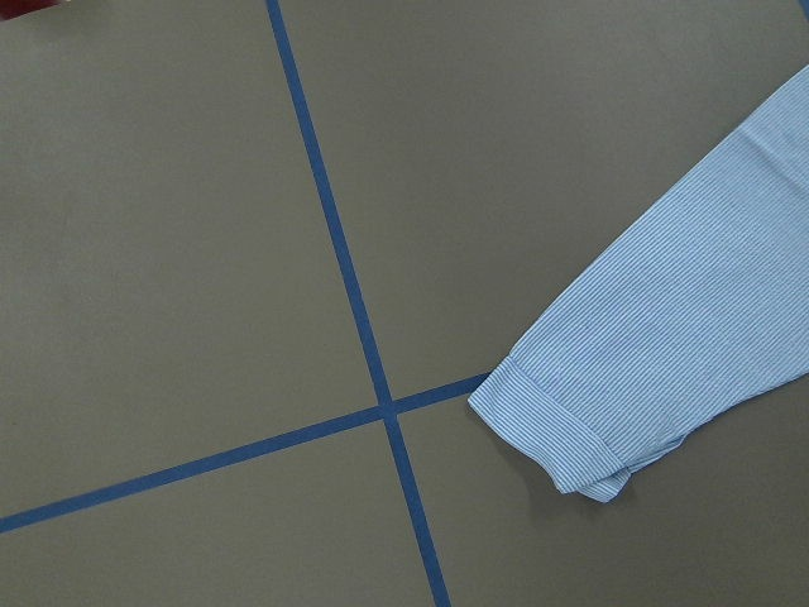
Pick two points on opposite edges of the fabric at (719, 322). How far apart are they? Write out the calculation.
Physical size ~ 14.8 cm
Endpoints: (630, 226), (777, 385)
Apparent size = sqrt((777 - 630)**2 + (385 - 226)**2) = 217 px
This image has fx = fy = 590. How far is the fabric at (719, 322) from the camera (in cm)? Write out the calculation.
Distance = focal length * physical size / apparent size = 590 * 14.8 / 217 = 40.2 cm
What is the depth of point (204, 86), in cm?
46.8
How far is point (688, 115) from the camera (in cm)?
44.4
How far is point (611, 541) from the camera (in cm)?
39.5
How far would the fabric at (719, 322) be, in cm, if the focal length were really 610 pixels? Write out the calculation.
Distance = focal length * physical size / apparent size = 610 * 14.8 / 217 = 41.6 cm
